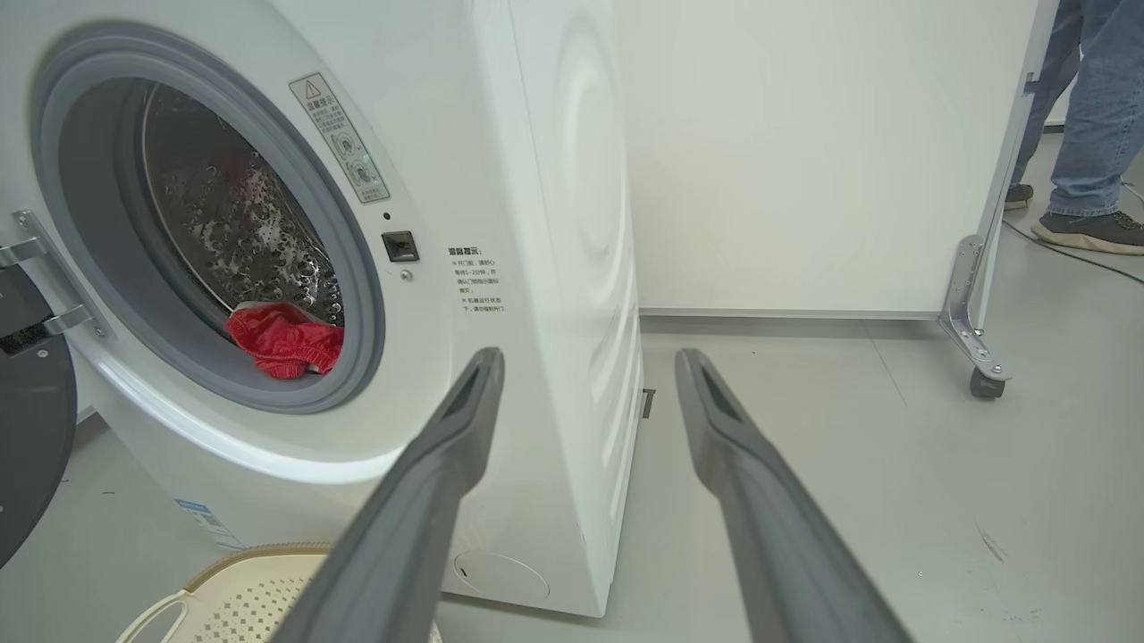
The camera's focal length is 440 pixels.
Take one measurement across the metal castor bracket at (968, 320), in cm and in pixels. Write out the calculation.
Actual size ≈ 25.5 cm
Endpoints: (956, 255), (984, 397)
Size in the image = √((984 - 956)² + (397 - 255)²) = 145 px
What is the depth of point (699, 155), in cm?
77.2
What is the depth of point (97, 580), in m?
0.665
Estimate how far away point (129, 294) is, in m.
0.420
